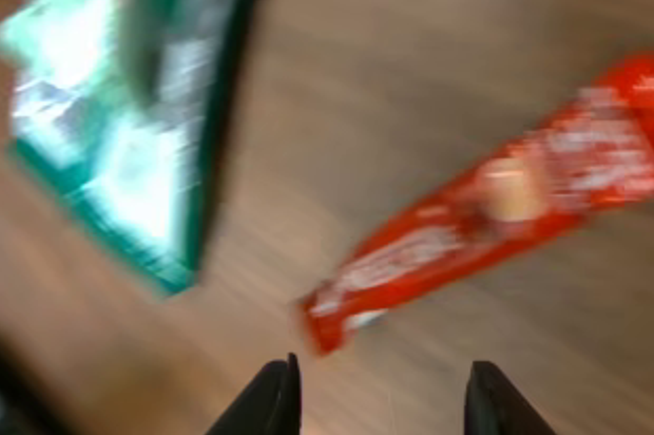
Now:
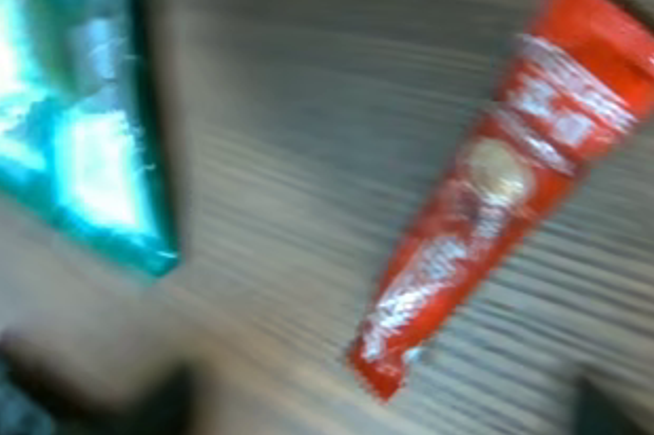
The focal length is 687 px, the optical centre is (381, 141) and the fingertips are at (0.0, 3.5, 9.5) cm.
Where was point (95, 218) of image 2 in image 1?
[121, 216]
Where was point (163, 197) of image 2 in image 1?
[199, 217]
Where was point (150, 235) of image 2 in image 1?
[174, 249]
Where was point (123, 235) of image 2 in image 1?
[145, 239]
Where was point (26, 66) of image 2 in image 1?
[105, 62]
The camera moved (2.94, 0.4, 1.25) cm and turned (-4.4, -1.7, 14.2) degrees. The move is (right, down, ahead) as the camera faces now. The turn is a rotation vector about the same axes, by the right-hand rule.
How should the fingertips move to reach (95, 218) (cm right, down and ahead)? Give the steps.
Same point in image 1: (121, 216)
Lens distortion: small
Without the rotation = (121, 216) rotated by (4.4, 1.7, -14.2) degrees = (165, 221)
Disparity in x = 165 - 95 = 70 px
Pixels from centre = 165 - 381 = -216 px
Depth = (focal length * move right - pixels from centre * move ahead) / disparity = (687 * 2.94 - (-216) * 1.25) / 70 = (2019.78 - (-270)) / 70 = 2289.78 / 70 = 32.7 cm
Right of the camera = (x - centre x) * depth / focal length = (95 - 381) * 32.7 / 687 = -13.6 cm
Down from the camera = (y - centre y) * depth / focal length = (218 - 141) * 32.7 / 687 = 3.7 cm
Offset = (right, down, depth) - fingertips = (-13.6, 3.7, 32.7) - (0.0, 3.5, 9.5) = (-13.6, 0.2, 23.2) cm
Between the fingers? no
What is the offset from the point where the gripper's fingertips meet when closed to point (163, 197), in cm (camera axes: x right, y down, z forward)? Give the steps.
Same point in image 1: (199, 217)
Lens distortion: small
Without the rotation = (199, 217) rotated by (4.4, 1.7, -14.2) degrees = (239, 203)
Disparity in x = 239 - 163 = 76 px
Pixels from centre = 239 - 381 = -142 px
Depth = (focal length * move right - pixels from centre * move ahead) / disparity = (687 * 2.94 - (-142) * 1.25) / 76 = (2019.78 - (-177.5)) / 76 = 2197.28 / 76 = 28.9 cm
Right of the camera = (x - centre x) * depth / focal length = (163 - 381) * 28.9 / 687 = -9.2 cm
Down from the camera = (y - centre y) * depth / focal length = (197 - 141) * 28.9 / 687 = 2.4 cm
Offset = (right, down, depth) - fingertips = (-9.2, 2.4, 28.9) - (0.0, 3.5, 9.5) = (-9.2, -1.1, 19.4) cm
Between the fingers? no
